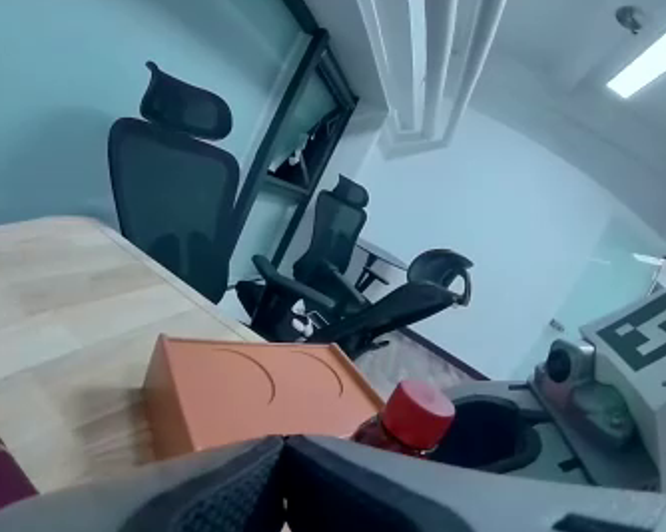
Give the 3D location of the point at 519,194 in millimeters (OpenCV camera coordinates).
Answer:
(1919, -745, 2927)

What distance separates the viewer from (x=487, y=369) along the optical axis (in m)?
3.097

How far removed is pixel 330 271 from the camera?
1.727 metres

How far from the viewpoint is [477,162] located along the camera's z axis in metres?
2.971

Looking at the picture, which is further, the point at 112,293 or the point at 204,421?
the point at 112,293

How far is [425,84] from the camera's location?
2.006 meters

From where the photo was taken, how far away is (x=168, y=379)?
0.704 feet

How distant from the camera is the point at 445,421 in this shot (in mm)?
122

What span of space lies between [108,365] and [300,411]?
0.711 feet

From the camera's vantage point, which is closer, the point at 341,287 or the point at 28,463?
the point at 28,463

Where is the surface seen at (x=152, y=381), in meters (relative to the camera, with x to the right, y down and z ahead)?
(-0.169, 0.110, 0.240)

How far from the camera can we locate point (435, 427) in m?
0.121

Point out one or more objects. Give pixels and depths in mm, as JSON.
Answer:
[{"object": "box", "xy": [234, 393], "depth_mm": 247}]

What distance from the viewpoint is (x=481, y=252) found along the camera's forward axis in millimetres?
3022

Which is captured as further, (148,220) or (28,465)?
(148,220)

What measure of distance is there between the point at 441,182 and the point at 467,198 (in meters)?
0.306

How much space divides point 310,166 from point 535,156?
2.364 meters

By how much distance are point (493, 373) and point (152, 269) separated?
3.543 m
